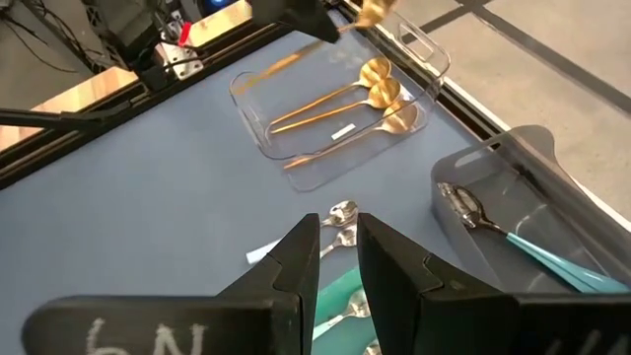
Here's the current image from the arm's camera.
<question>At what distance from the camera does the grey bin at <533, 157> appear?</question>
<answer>Approximately 35.9 centimeters</answer>
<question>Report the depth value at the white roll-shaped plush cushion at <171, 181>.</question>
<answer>I can't tell, because I don't see any white roll-shaped plush cushion.</answer>
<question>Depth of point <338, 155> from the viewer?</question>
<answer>Approximately 46.9 centimeters</answer>
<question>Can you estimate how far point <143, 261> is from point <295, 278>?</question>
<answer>Approximately 46.0 centimeters</answer>
